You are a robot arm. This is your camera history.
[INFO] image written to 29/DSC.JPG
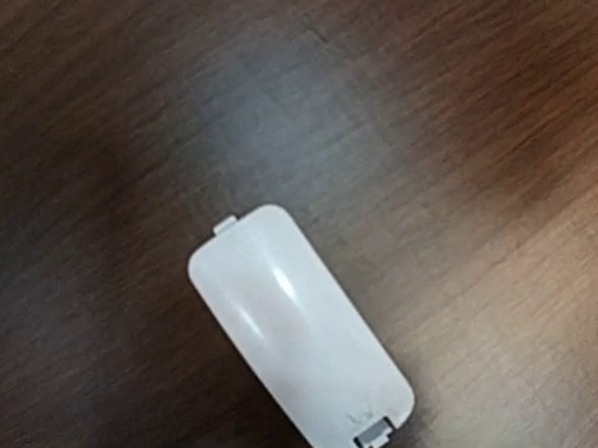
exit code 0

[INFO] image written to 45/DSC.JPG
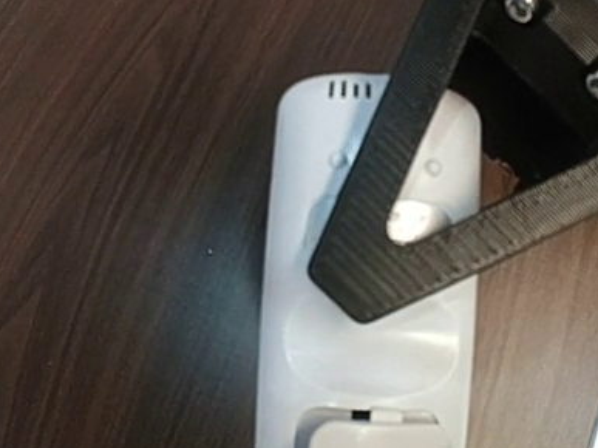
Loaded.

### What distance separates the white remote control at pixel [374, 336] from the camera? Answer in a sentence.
The distance between the lens and the white remote control at pixel [374, 336] is 3.7 inches.

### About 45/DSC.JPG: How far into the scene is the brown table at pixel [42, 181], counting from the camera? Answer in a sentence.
Along the camera's viewing axis, the brown table at pixel [42, 181] is 10.0 inches out.

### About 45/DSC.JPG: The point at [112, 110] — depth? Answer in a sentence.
From where the picture was taken, the point at [112, 110] is about 10.4 inches away.

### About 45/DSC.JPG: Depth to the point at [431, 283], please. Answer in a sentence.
The estimated depth of the point at [431, 283] from the camera is 3.5 inches.

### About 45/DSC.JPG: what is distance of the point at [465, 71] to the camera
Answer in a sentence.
The estimated depth of the point at [465, 71] from the camera is 4.4 inches.

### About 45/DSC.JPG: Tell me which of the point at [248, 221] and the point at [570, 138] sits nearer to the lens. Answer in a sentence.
From the camera's viewpoint, the closer of the point at [248, 221] and the point at [570, 138] is the point at [570, 138].

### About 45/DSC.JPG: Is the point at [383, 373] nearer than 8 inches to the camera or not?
yes

